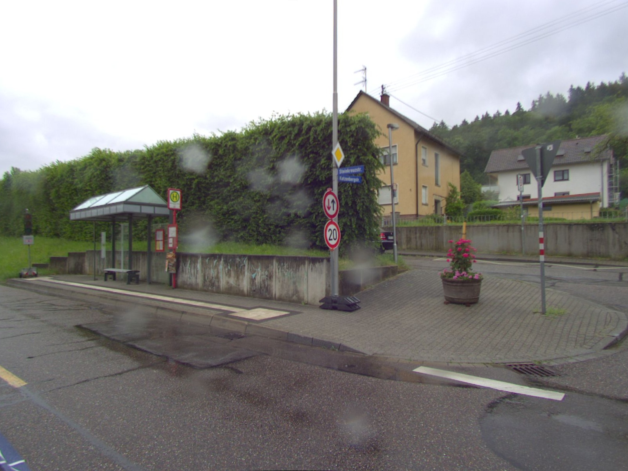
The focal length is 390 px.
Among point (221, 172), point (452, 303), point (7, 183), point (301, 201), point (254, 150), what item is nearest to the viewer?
point (452, 303)

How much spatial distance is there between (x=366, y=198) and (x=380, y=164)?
44.2 inches

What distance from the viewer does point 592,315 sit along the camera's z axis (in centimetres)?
654

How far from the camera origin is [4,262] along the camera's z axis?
19.7m

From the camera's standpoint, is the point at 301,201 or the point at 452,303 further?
the point at 301,201

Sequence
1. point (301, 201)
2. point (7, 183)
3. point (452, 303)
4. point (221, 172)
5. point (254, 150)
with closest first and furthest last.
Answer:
point (452, 303)
point (301, 201)
point (254, 150)
point (221, 172)
point (7, 183)

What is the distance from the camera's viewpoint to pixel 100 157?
18936 mm

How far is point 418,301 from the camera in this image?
333 inches

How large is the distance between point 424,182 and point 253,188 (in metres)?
18.2

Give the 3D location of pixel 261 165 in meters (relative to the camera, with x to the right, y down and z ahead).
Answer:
(-1.68, -2.18, 12.53)

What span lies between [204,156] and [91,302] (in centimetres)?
611

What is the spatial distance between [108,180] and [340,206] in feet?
47.6

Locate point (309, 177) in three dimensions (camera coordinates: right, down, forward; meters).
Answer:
(-0.12, -1.58, 10.98)

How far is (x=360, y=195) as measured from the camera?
34.3 feet

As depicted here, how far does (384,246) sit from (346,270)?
2223mm

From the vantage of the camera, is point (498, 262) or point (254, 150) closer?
point (254, 150)

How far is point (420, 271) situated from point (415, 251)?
7.01 m

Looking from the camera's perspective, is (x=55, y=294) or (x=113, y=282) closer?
(x=55, y=294)

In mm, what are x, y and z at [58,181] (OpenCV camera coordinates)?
(-14291, -2956, 21244)

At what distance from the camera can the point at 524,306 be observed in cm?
750

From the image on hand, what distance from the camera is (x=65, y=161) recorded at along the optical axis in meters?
21.6

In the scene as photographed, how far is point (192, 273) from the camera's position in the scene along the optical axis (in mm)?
11488

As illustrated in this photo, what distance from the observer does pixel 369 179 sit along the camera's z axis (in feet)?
34.5
